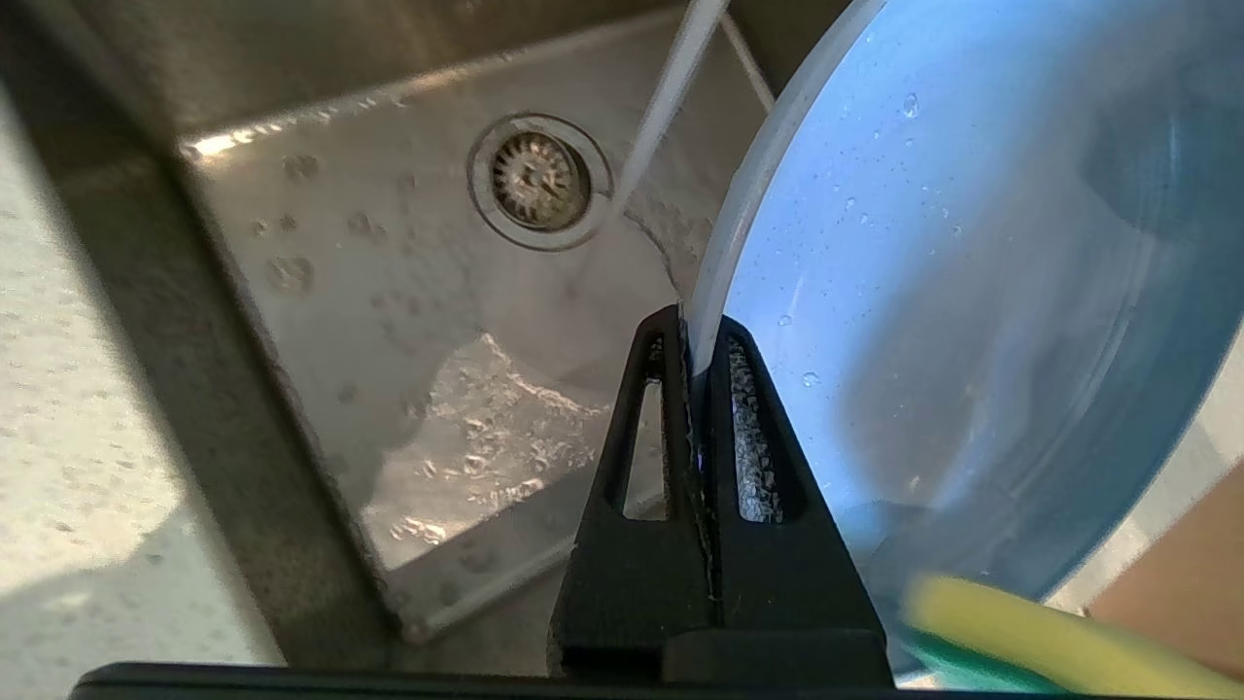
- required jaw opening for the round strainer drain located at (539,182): 11 centimetres
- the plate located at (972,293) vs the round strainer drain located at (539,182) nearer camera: the plate
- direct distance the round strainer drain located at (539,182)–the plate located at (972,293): 40 centimetres
